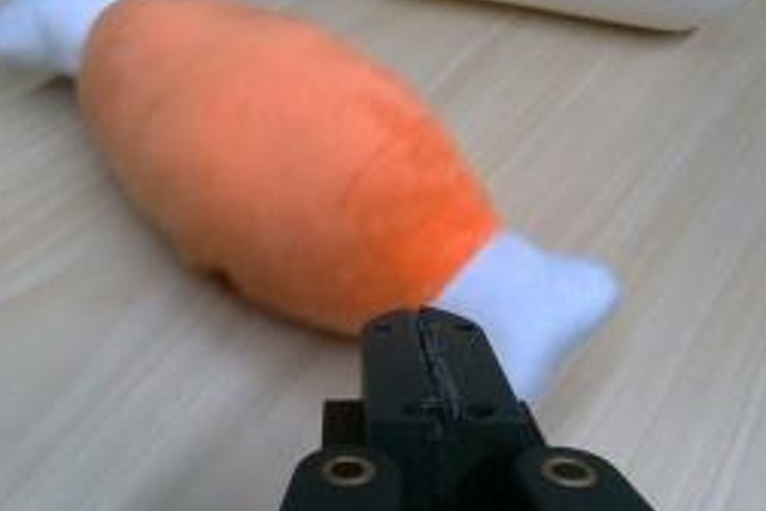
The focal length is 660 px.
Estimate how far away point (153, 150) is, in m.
0.158
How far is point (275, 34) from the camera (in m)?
0.166
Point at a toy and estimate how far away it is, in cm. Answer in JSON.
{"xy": [284, 162], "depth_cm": 14.9}
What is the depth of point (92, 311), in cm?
17.6
